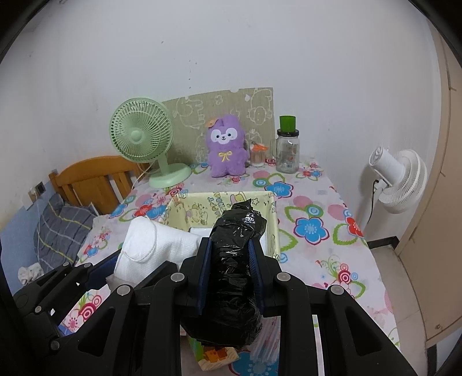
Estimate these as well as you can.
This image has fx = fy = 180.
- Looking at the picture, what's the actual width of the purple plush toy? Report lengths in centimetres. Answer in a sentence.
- The purple plush toy is roughly 12.0 centimetres across.
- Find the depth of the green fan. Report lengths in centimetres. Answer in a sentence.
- From the viewpoint of this photo, the green fan is 43.4 centimetres away.
